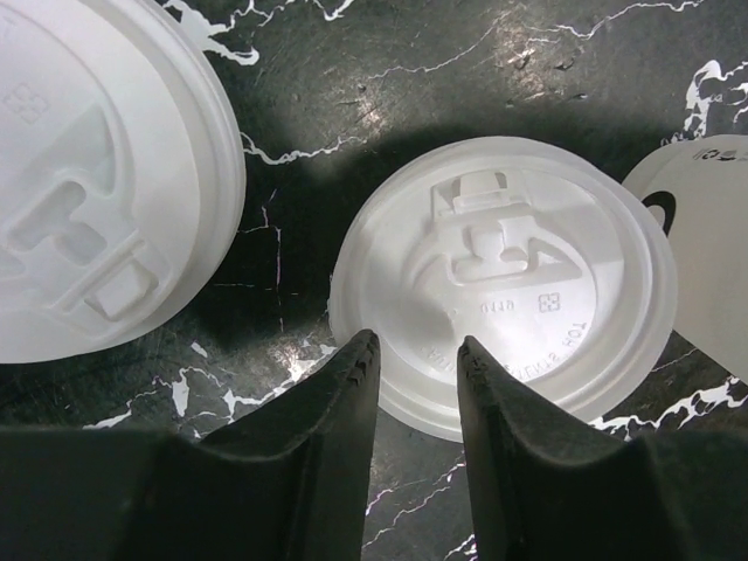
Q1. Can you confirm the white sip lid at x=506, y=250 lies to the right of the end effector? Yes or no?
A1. Yes.

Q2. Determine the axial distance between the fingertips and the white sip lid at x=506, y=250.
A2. 1.4 cm.

